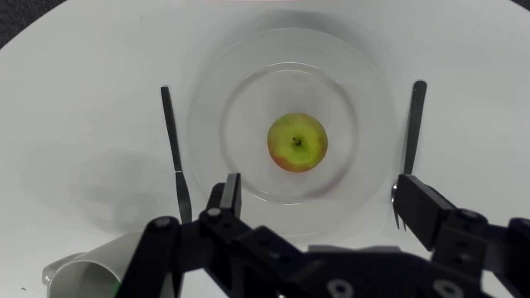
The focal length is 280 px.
Operator: Which is closer to the camera if you compare the apple at (297, 137) and the plate at (291, 70)?
Robot: the apple
Operator: I'm about to grab the plate at (291, 70). How wide is it?
Robot: 26.1 cm
Operator: Taking depth into account, what's the distance between the apple at (297, 137) and the plate at (291, 70)?
Robot: 10.1 cm
Operator: For my lab report, what is the width of the apple at (297, 137)?
Robot: 6.5 cm
Operator: From where this photo was taken, how far away is the fork at (420, 85)?
Robot: 35.5 cm
